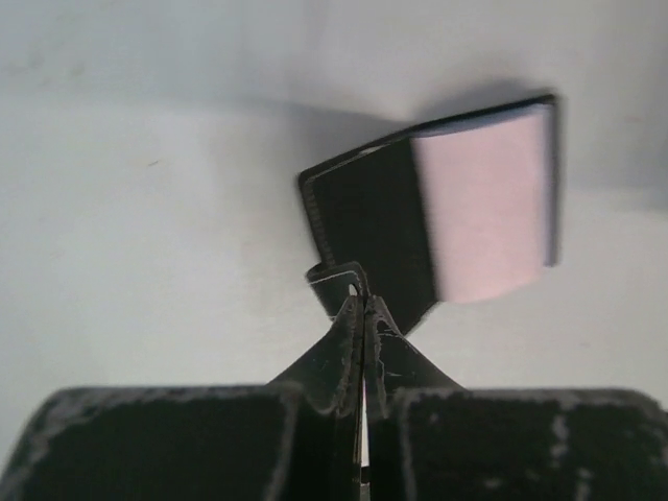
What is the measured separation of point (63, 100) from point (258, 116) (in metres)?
0.08

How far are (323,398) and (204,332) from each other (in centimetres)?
19.0

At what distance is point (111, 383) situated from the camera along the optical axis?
0.25 meters

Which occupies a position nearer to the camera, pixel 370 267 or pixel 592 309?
pixel 370 267

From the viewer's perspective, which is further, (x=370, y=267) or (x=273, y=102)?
(x=370, y=267)

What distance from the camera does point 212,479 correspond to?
3.0 cm

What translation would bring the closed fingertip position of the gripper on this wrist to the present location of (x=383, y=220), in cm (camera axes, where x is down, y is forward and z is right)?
(-3.4, 7.8, 1.5)

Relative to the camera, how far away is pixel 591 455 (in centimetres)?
2.9

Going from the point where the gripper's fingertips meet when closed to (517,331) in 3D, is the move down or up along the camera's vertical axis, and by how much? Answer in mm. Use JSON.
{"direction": "down", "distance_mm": 37}

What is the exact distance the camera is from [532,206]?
233 millimetres

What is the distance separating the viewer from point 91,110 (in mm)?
192

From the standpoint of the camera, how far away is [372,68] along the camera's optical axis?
0.21 meters

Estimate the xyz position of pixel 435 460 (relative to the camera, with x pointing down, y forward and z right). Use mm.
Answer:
(14, 30, 7)

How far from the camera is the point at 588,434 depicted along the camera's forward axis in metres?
0.03

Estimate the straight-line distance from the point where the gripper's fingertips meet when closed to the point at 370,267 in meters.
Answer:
0.08

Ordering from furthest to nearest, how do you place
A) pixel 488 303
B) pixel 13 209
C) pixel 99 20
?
1. pixel 488 303
2. pixel 13 209
3. pixel 99 20

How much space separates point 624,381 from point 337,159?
310 millimetres

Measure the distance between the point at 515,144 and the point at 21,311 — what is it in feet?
0.82

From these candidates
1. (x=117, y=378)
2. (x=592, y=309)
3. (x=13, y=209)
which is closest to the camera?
(x=13, y=209)

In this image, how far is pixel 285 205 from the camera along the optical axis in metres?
0.23

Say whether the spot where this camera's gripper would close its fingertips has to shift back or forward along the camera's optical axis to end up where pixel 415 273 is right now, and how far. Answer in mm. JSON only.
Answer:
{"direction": "forward", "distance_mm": 95}

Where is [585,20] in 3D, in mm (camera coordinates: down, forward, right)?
(-118, 218, 128)

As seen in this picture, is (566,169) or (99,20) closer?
(99,20)

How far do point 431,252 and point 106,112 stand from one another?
16.6 cm

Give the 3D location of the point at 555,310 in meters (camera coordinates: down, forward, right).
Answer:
(0.041, 0.297, 0.153)

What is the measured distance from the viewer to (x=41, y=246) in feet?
0.69

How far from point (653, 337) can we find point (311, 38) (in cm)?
33.8
